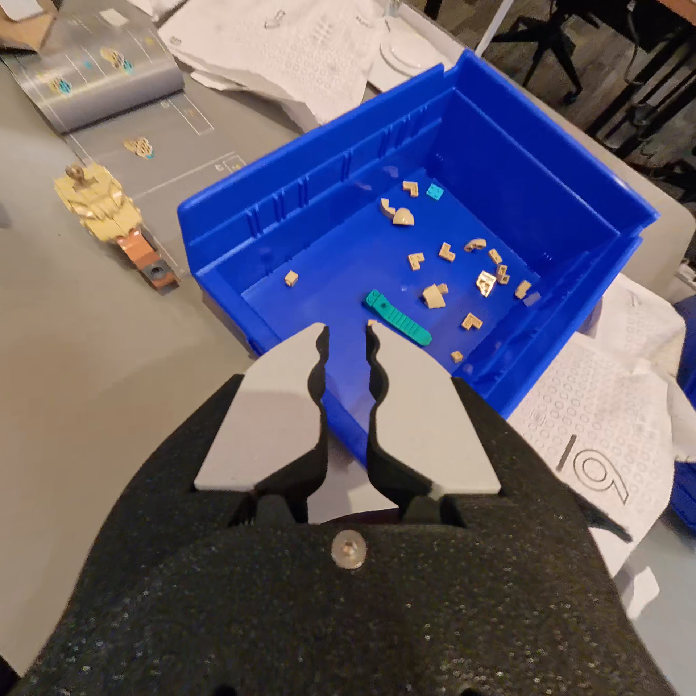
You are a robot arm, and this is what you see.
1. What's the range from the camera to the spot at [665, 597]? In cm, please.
Maybe 29.7 cm.
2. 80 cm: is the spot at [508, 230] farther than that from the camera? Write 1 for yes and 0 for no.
0
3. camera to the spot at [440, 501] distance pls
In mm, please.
Maybe 63 mm.
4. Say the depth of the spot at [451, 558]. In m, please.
0.049 m.
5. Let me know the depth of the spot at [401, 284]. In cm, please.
Close to 29.0 cm.
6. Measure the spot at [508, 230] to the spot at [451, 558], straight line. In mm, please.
My estimate is 348 mm.
